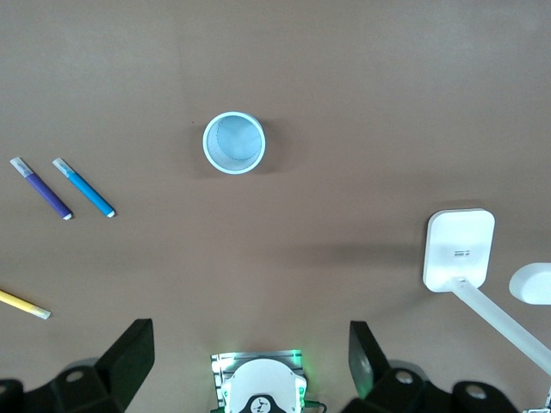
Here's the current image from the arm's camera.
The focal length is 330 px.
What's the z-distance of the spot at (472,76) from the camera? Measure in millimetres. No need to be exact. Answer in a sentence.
Along the camera's viewing axis, the spot at (472,76) is 547 mm out.
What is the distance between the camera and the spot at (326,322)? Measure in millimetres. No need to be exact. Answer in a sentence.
The depth of the spot at (326,322) is 698 mm.
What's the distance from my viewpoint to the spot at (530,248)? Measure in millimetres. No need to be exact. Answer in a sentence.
The spot at (530,248) sits 650 mm from the camera.
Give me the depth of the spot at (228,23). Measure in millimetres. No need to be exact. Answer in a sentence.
The spot at (228,23) appears at a camera distance of 518 mm.
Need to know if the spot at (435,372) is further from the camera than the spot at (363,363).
Yes.
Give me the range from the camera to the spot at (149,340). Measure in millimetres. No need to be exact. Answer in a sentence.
From the viewpoint of this photo, the spot at (149,340) is 147 mm away.
